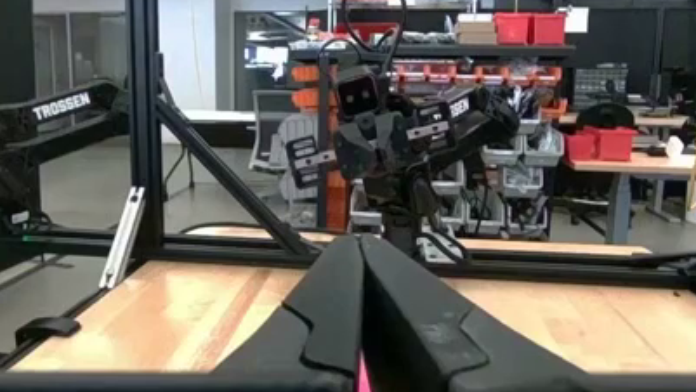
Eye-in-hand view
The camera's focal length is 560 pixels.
Question: What's the range from the camera to the spot at pixel 13,264?
Answer: 9.4 ft, roughly.

Question: Can you tell if the spot at pixel 0,82 is more than 4 ft away from the camera?
Answer: Yep

Question: How far does the spot at pixel 474,200 lie from the point of view of this shot?
Answer: Approximately 7.7 ft.

Question: From where this photo was taken, how far away is the spot at pixel 101,210?
Answer: 10.2 ft, roughly.

Question: Where along the depth axis is the spot at pixel 65,70, counting from the camera?
Answer: 15.1 ft or so.

